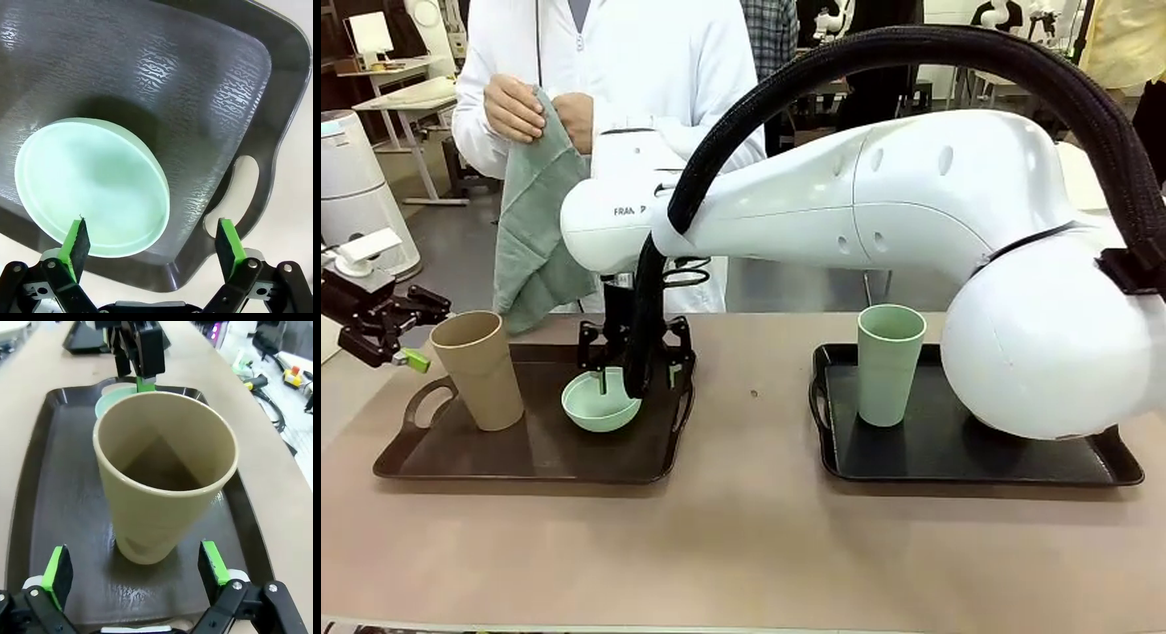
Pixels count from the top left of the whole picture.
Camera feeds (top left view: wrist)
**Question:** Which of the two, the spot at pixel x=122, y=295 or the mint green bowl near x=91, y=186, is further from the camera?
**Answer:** I'd go with the spot at pixel x=122, y=295.

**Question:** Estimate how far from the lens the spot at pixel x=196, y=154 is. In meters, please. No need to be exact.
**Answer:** The depth is 0.19 meters.

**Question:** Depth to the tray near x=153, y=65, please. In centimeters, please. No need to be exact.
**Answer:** Roughly 16 centimeters.

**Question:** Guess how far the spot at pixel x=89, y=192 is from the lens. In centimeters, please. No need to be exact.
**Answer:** Maybe 18 centimeters.

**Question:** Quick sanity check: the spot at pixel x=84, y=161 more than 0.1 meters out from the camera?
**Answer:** Yes

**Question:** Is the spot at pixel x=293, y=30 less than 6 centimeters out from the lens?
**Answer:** No

